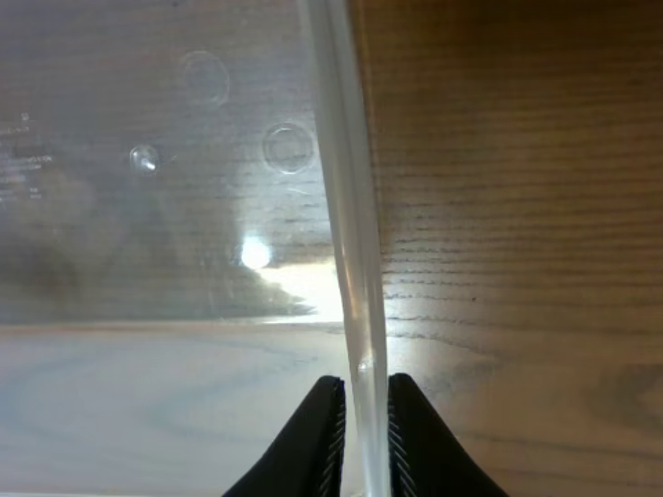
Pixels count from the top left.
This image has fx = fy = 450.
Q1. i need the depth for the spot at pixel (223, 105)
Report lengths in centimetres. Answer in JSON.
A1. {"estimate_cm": 17.2}

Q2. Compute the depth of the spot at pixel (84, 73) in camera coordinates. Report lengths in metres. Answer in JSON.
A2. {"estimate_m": 0.176}

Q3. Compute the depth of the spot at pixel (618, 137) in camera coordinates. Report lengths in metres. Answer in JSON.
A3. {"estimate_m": 0.152}

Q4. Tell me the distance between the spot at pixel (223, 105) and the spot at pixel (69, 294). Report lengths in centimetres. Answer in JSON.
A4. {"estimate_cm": 12.6}

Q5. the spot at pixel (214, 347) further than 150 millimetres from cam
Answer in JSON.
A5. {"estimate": true}

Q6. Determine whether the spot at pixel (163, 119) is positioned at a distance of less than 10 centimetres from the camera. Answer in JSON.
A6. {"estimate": false}

